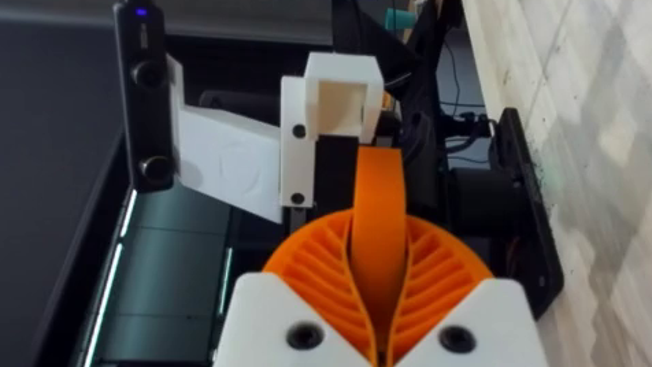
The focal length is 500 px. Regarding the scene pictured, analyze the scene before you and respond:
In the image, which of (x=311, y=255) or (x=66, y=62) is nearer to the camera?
(x=311, y=255)

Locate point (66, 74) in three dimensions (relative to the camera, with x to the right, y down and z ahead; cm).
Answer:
(-161.7, -68.1, 329.6)

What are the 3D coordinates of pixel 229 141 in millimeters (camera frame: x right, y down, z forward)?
(-61, -27, 329)

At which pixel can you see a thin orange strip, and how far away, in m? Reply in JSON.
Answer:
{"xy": [381, 218], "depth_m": 0.148}

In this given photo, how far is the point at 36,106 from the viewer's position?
316.7 centimetres

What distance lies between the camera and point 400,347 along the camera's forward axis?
0.115 metres

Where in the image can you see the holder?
(332, 102)

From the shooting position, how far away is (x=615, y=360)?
0.931 feet

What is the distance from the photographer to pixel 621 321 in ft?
0.925

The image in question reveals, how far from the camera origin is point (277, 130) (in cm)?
32.4

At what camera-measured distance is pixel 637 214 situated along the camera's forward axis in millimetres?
272

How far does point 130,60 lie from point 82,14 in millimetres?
3556

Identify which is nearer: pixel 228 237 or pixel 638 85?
pixel 638 85

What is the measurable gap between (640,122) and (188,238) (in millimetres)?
3354

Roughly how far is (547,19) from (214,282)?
10.259ft

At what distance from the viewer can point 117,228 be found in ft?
10.196

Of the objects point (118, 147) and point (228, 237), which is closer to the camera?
point (118, 147)

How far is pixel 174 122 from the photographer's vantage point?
35.0 cm

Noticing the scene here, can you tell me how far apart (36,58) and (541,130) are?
3612mm
